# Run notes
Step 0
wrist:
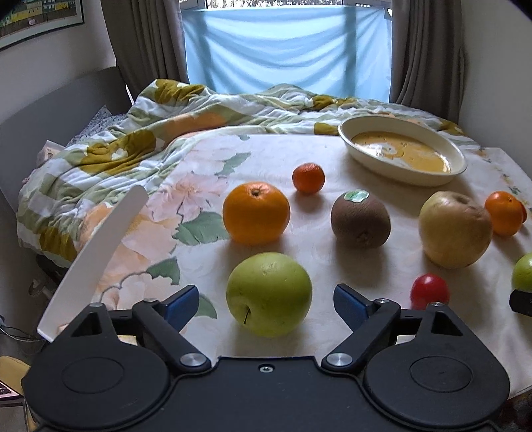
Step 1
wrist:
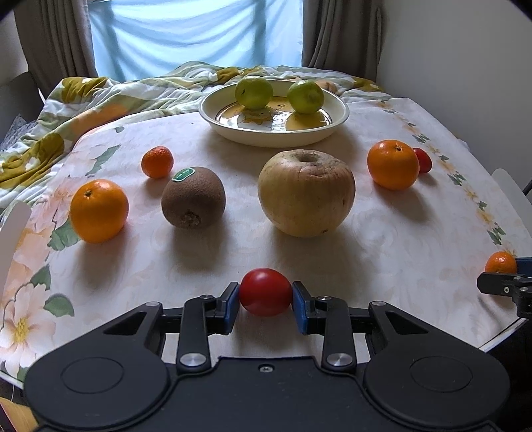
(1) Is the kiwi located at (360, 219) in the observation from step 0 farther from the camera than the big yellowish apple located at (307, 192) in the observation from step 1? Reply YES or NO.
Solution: YES
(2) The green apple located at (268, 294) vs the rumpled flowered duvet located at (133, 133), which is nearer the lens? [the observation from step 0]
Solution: the green apple
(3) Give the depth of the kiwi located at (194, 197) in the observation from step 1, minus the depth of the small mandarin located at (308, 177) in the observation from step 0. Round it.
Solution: -8 centimetres
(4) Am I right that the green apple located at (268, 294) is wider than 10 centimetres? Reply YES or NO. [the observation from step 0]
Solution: NO
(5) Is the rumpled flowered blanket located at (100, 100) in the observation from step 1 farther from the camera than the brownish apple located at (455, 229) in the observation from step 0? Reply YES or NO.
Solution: YES
